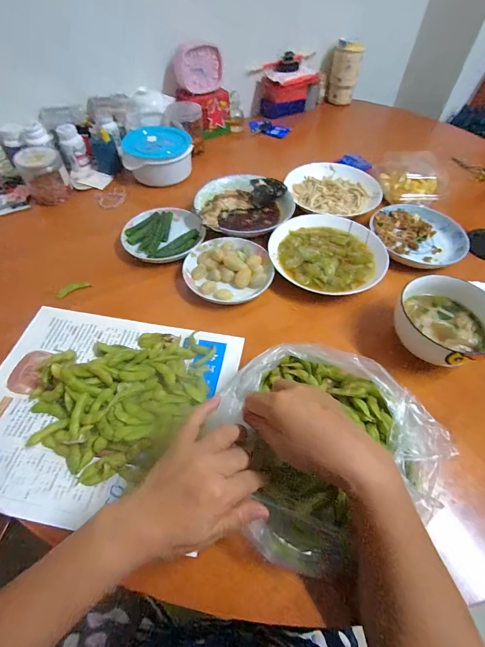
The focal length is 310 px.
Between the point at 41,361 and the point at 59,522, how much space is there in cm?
21.6

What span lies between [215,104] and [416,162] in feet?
1.772

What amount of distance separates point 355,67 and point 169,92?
1.930 ft

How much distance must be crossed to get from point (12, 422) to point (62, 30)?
93.3cm

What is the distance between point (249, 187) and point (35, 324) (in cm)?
47.5

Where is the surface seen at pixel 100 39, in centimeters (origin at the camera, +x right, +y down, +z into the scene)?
(-37.7, -75.2, 83.2)

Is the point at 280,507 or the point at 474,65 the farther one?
the point at 474,65

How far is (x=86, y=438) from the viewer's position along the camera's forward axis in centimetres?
37.1

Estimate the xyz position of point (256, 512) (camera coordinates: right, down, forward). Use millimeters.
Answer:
(13, 174, 289)

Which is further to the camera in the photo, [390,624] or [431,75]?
[431,75]

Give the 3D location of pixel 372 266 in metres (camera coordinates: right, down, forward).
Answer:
(0.229, -0.100, 0.550)

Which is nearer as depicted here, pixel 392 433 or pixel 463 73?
pixel 392 433

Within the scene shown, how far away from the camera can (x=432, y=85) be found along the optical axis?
115.3cm

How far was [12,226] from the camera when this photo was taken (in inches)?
26.06

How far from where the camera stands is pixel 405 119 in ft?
3.198

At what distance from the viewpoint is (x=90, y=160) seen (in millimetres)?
772

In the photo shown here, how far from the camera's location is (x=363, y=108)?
1051mm

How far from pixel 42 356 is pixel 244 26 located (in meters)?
1.044

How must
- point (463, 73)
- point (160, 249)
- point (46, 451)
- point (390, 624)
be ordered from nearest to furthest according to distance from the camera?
point (390, 624) → point (46, 451) → point (160, 249) → point (463, 73)

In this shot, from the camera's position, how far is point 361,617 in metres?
0.288

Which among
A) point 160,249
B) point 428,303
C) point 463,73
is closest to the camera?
point 428,303

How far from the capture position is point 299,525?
312mm

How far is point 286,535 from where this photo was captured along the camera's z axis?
0.310 m
